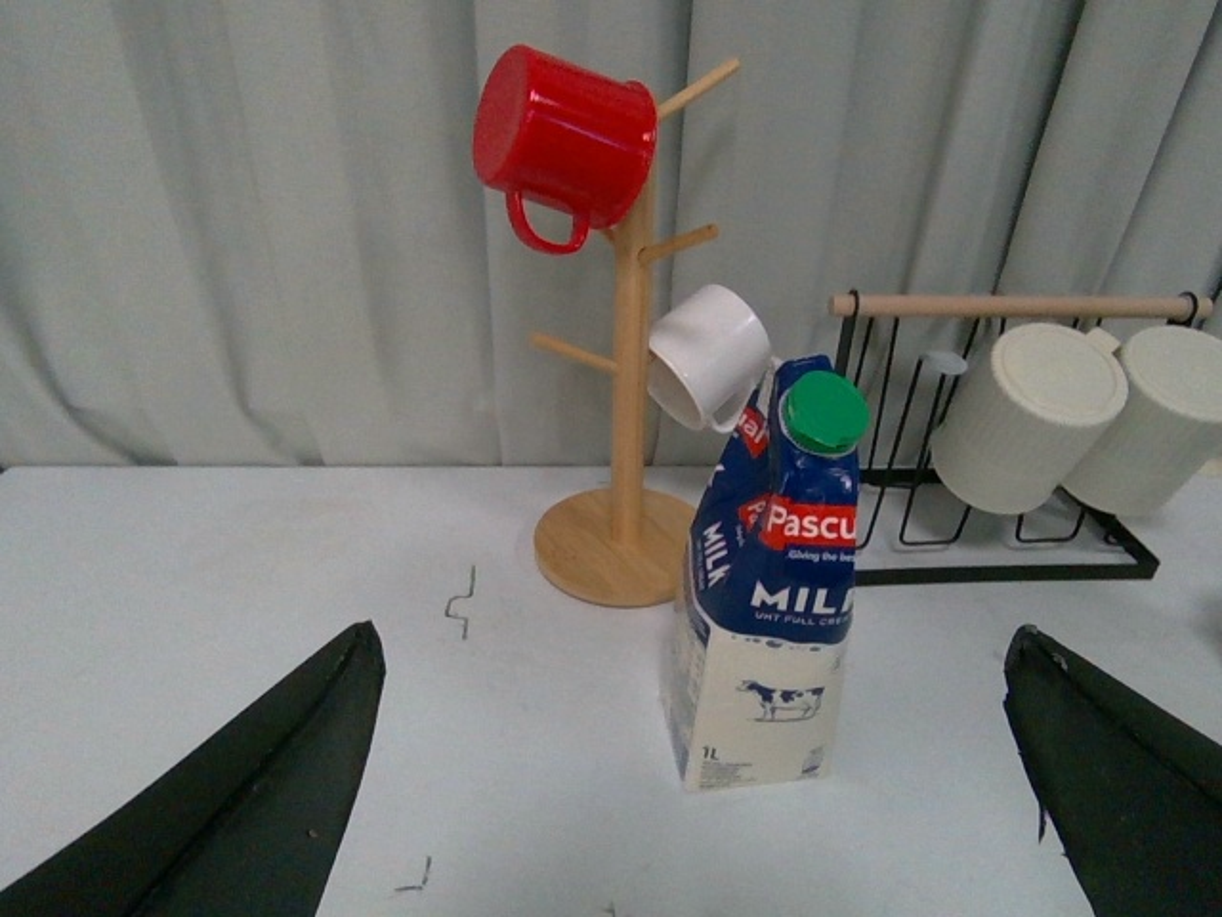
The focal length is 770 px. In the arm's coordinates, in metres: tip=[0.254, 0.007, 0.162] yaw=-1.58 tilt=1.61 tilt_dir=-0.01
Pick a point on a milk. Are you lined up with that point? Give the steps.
Milk: pixel (764, 633)
Where the gripper would land if lowered straight down: below the picture
Error right in the picture ≈ 0.059 m
Error up in the picture ≈ 0.161 m
Picture right, in the arm's axes = (cos(yaw), sin(yaw)) = (cos(-1.58), sin(-1.58)) = (-0.009, -1.000)
Picture up, in the arm's axes = (-sin(yaw), cos(yaw)) = (1.000, -0.009)
Move = error right × picture right + error up × picture up = 0.059 × (-0.009, -1.000) + 0.161 × (1.000, -0.009) = (0.160, -0.060) m
New position = tip + move = (0.254, 0.007) + (0.160, -0.060) = (0.414, -0.053) m
Length of the move = √(0.160² + (-0.060)²) = 0.171 m
Lined up (within 0.02 m)? 0.171 ≥ 0.02, so no
